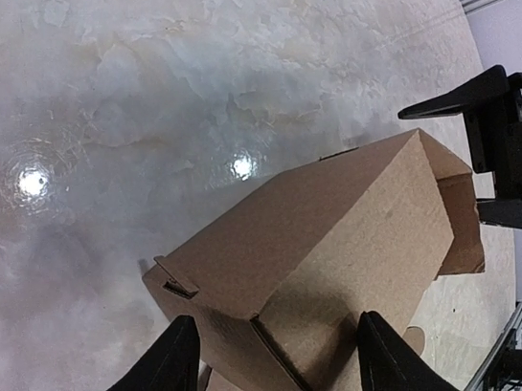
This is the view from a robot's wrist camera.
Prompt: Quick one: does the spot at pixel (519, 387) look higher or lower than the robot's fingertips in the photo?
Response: The spot at pixel (519, 387) is lower in the photo.

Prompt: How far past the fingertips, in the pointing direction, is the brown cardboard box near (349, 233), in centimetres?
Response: It's 2.0 cm.

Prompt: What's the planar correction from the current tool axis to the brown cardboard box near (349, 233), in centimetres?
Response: You'd move 2.3 cm right and 2.1 cm up.

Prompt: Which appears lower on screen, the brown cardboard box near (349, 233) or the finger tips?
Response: In the image, the finger tips appear lower than the brown cardboard box near (349, 233).

